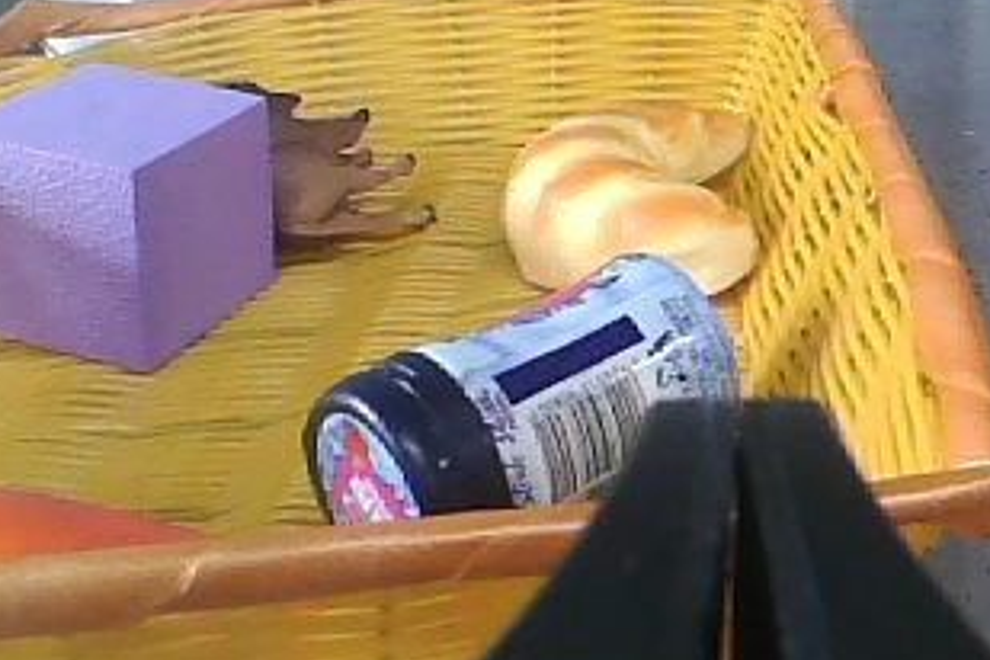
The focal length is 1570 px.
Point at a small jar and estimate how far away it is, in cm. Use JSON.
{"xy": [511, 414], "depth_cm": 30.8}
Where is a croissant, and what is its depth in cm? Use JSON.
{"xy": [603, 184], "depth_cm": 43.3}
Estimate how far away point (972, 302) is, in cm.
28.3
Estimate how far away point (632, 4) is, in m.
0.57
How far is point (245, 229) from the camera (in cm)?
45.5
